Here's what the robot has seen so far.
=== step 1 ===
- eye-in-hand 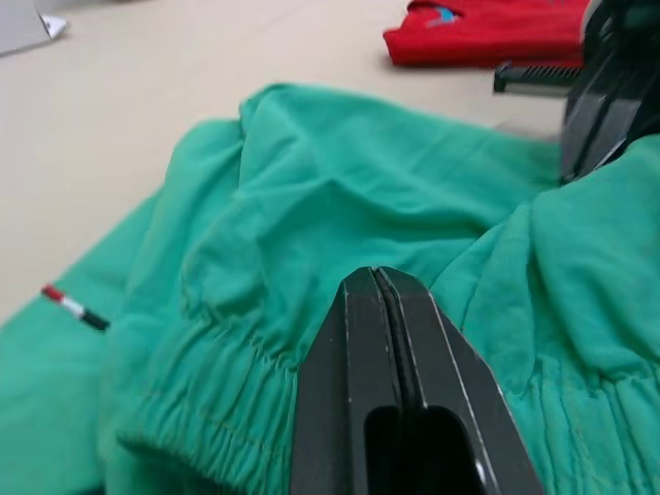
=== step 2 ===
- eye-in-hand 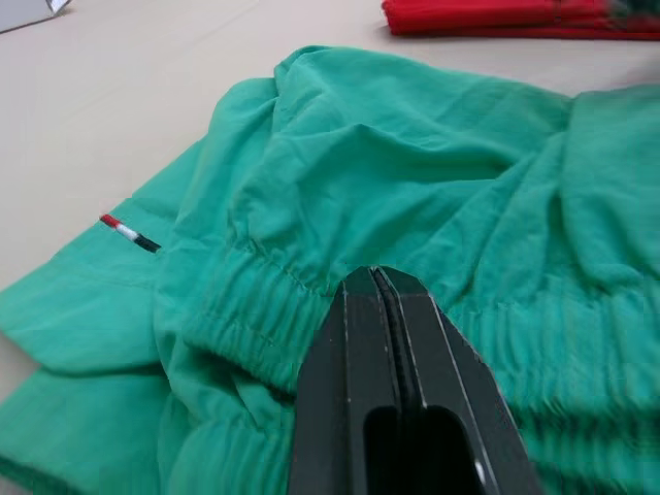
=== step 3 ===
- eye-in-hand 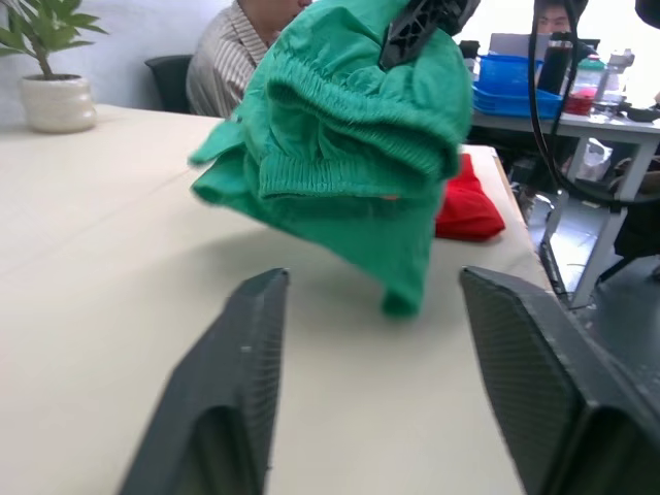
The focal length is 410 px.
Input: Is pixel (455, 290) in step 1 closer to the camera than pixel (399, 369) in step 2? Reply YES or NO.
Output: NO
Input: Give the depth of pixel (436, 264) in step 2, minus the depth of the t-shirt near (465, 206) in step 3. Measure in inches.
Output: -10.9
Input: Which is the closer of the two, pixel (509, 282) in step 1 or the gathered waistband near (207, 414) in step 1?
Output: gathered waistband near (207, 414) in step 1
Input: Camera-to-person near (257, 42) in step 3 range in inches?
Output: 38.9
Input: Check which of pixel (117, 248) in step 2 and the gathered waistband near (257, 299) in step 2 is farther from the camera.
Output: pixel (117, 248) in step 2
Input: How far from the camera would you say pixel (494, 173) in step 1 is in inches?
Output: 5.8
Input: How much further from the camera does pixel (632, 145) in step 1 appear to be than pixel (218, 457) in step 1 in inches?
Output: 2.3
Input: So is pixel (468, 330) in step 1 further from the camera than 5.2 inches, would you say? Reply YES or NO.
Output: NO
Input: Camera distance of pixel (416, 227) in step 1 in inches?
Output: 4.9
